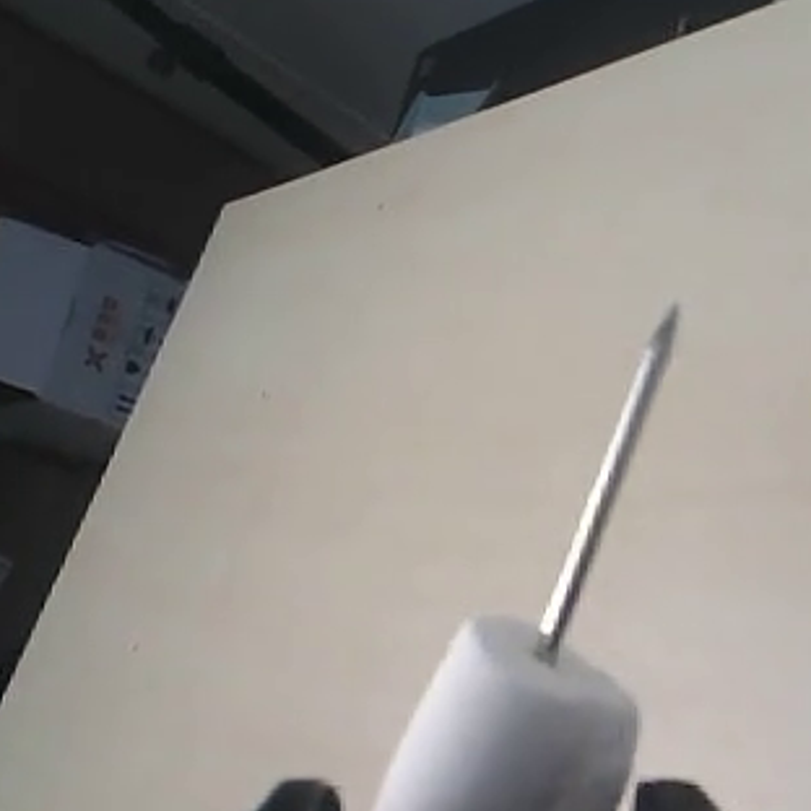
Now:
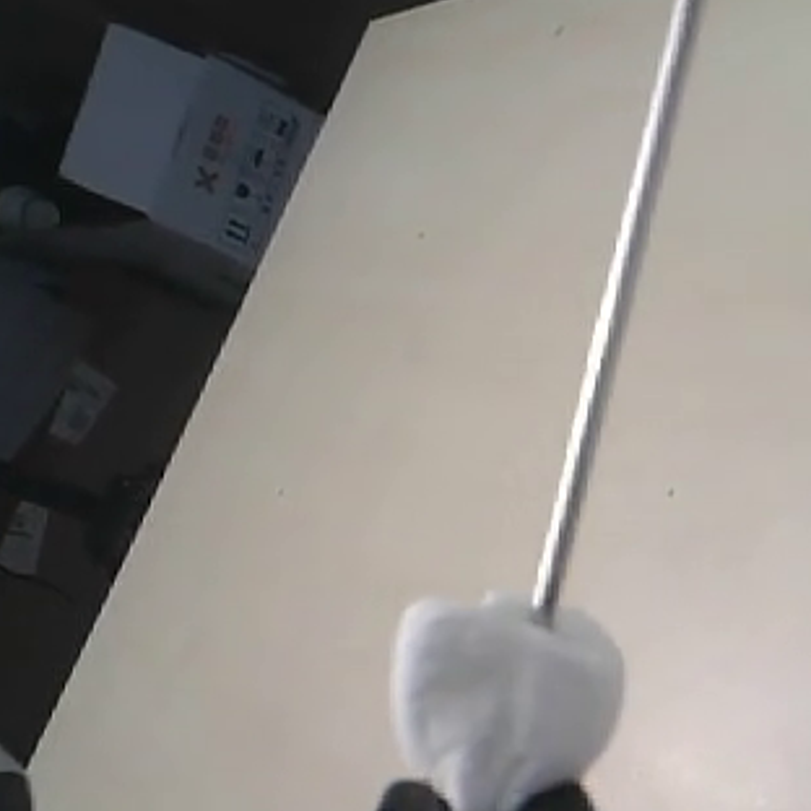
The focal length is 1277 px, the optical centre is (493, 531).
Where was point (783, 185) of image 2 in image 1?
[563, 332]
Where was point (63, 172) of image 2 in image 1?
out of view
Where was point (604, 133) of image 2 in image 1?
[418, 295]
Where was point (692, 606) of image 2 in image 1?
hidden
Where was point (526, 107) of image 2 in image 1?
[354, 275]
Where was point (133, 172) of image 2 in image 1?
[22, 355]
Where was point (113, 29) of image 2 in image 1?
[1, 223]
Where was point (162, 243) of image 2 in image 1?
[54, 421]
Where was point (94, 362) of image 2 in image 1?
out of view
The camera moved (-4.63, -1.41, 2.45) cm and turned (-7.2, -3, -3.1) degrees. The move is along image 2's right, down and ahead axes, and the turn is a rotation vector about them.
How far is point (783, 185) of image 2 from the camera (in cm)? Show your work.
Same point in image 1: (563, 332)
Lens distortion: small
With the camera's turn undone = (563, 332) rotated by (7.2, 3, 3.1) degrees = (649, 168)
Shift in x = 649 - 783 = -134 px
Pixels from centre = 649 - 493 = 156 px
Depth = (focal length * move right - pixels from centre * move ahead) / shift = (1277 * (-4.63) - 156 * 2.45) / (-134) = (-5912.51 - 382.2) / (-134) = -6294.71 / (-134) = 47.0 cm
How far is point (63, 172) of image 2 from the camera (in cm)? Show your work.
Same point in image 1: out of view, so can't triangulate
Depth ~ 147.7 cm
